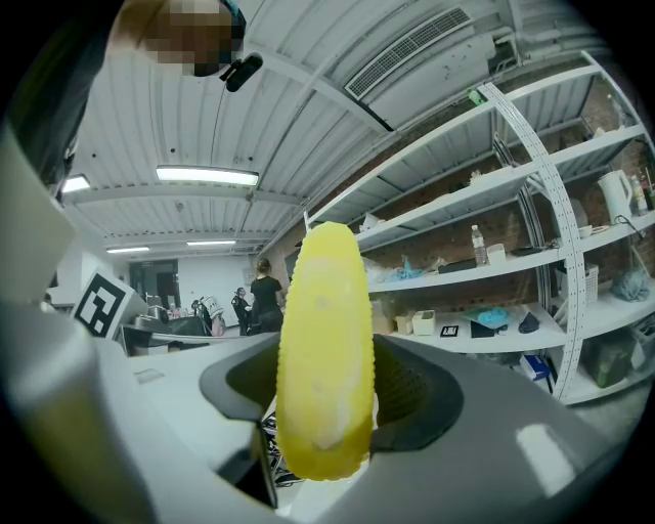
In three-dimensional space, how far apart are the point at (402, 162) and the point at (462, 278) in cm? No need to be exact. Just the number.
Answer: 84
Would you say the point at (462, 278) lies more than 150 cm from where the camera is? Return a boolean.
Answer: false
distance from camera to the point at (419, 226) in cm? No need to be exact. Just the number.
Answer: 119
